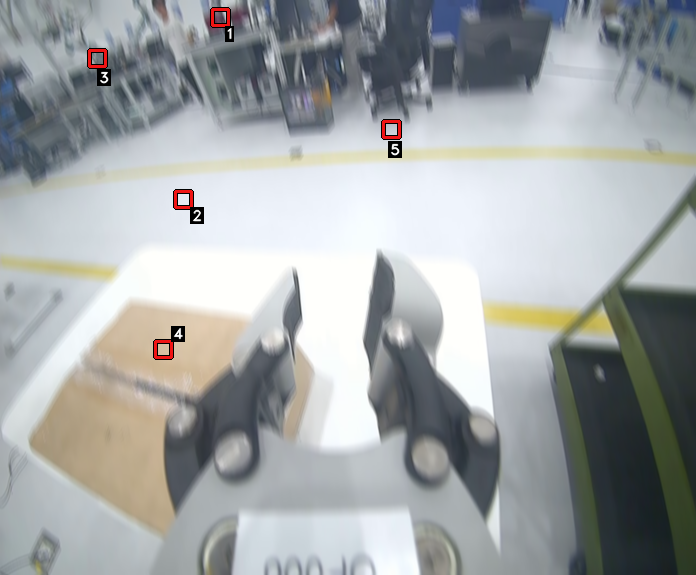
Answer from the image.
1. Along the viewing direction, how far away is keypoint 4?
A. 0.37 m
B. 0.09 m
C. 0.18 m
A
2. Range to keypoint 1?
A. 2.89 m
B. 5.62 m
A
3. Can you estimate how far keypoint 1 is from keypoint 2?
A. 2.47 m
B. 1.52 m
A
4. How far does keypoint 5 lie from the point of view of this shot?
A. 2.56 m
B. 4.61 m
A
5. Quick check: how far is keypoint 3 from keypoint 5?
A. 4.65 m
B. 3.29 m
A
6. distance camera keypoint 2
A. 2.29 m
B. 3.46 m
A
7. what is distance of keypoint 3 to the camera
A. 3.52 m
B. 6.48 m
A
